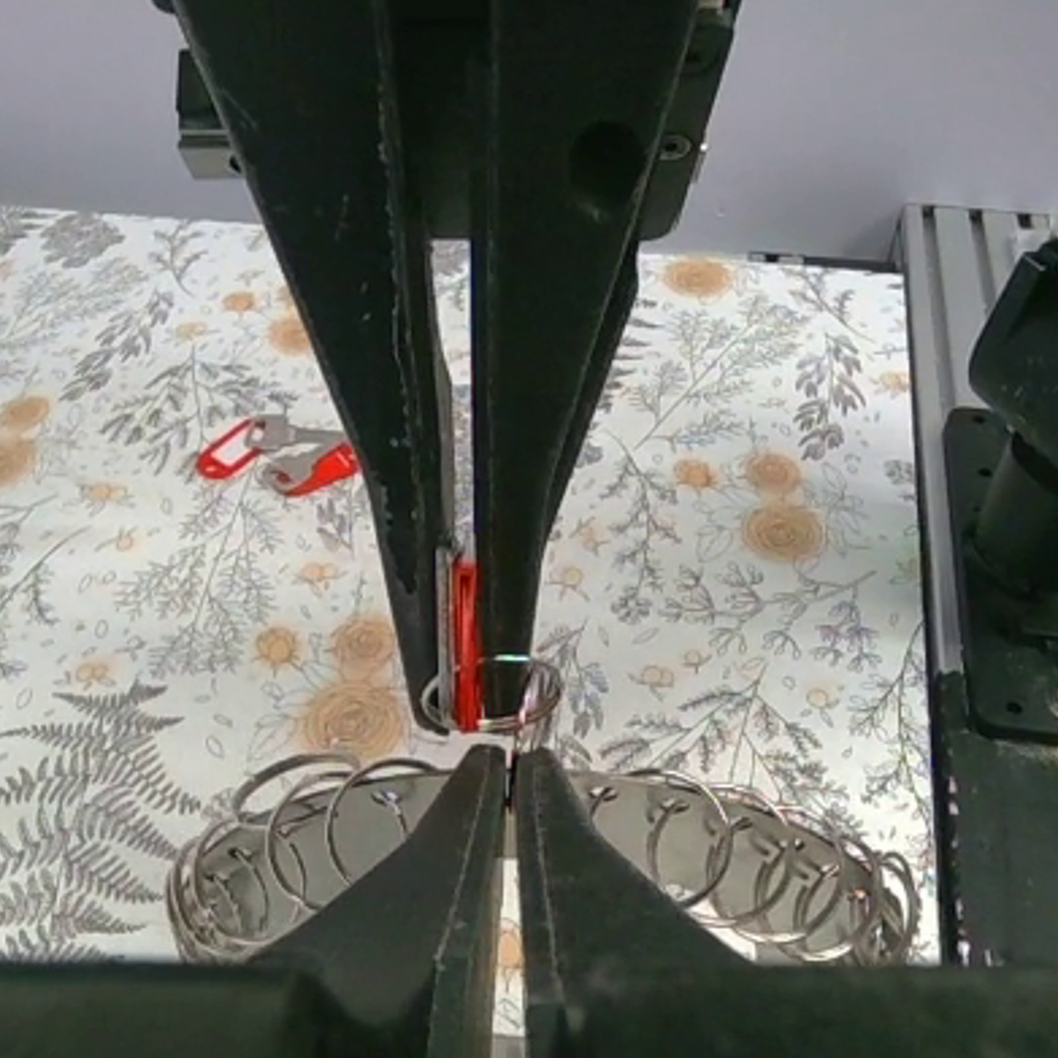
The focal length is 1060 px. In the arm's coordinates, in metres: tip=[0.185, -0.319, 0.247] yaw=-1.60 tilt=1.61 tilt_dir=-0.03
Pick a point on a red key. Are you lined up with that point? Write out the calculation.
Red key: pixel (464, 629)
Spot straight below the gripper: (504, 764)
Offset right in the picture ≈ -0.004 m
Offset up in the picture ≈ 0.007 m
Picture right, in the arm's axes = (cos(yaw), sin(yaw)) = (cos(-1.60), sin(-1.60)) = (-0.029, -1.000)
Picture up, in the arm's axes = (-sin(yaw), cos(yaw)) = (1.000, -0.029)
Move = offset right × picture right + offset up × picture up = -0.004 × (-0.029, -1.000) + 0.007 × (1.000, -0.029) = (0.007, 0.004) m
Target = tip + move = (0.185, -0.319) + (0.007, 0.004) = (0.192, -0.315) m
Distance to move = √(0.007² + 0.004²) = 0.008 m
Lined up (within 0.02 m)? 0.008 < 0.02, so yes
